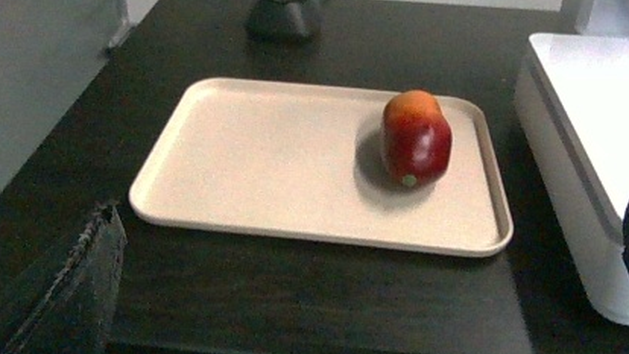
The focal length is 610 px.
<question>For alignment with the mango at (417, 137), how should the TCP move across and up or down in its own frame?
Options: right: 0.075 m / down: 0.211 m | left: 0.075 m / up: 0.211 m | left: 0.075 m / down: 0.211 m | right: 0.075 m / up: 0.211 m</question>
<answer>right: 0.075 m / down: 0.211 m</answer>
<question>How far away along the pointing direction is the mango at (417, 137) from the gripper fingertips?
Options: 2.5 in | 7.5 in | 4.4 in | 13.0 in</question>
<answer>13.0 in</answer>
